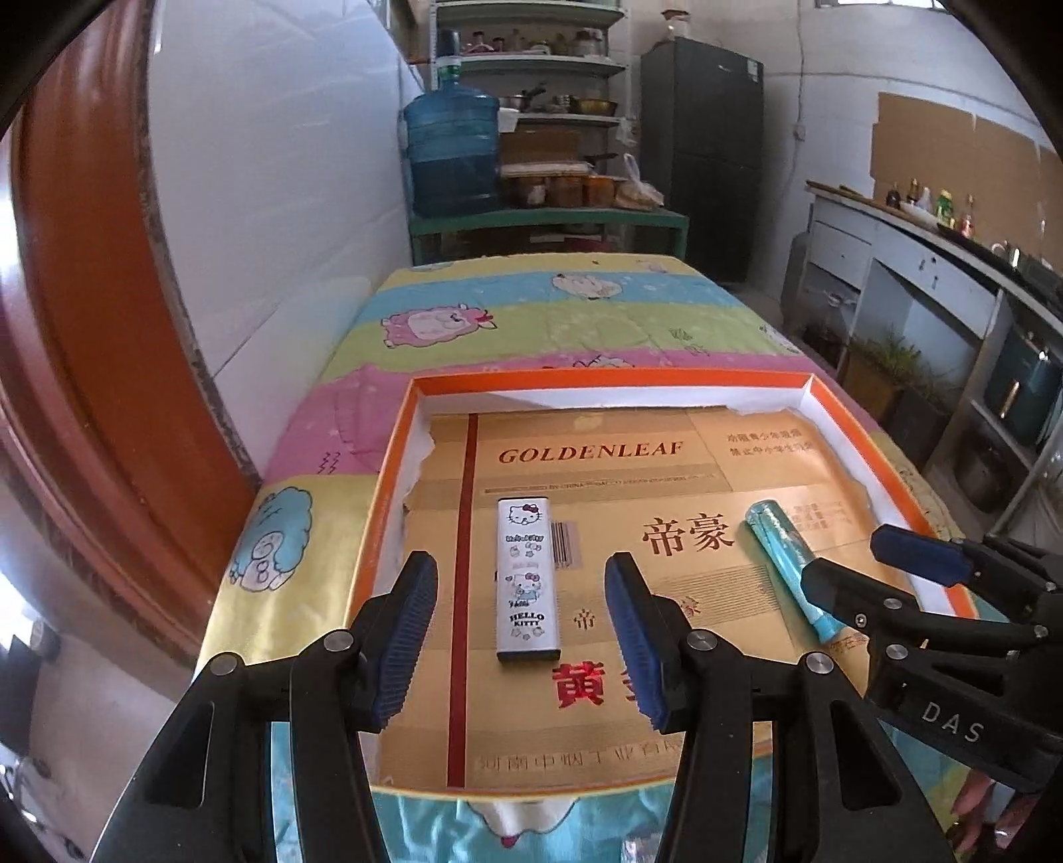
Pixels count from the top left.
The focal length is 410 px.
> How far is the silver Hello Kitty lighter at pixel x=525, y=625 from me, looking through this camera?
Around 15.0 centimeters.
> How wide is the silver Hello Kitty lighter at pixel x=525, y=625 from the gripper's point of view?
Somewhere near 2.4 centimeters.
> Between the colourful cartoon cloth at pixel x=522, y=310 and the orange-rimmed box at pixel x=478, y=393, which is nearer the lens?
The orange-rimmed box is nearer the lens.
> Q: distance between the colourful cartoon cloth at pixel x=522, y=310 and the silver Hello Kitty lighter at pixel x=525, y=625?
Around 34.9 centimeters, point to point.
